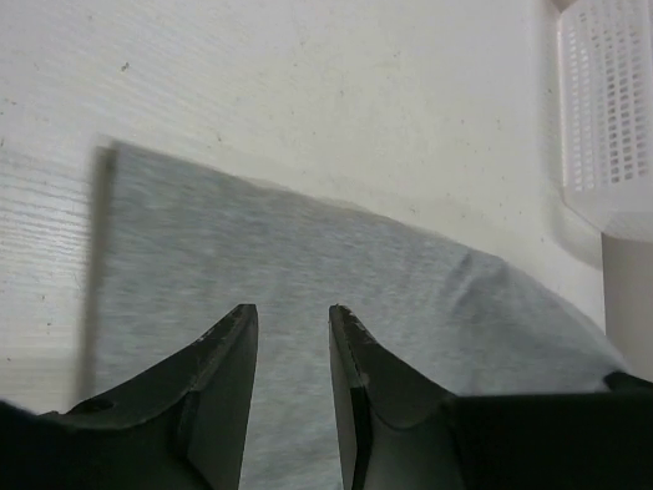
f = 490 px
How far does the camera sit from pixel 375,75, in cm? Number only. 35
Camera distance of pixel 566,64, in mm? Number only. 639
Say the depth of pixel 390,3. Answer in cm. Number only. 38
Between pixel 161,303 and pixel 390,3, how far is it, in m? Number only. 0.29
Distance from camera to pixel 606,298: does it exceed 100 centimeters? no
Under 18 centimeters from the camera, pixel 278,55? no
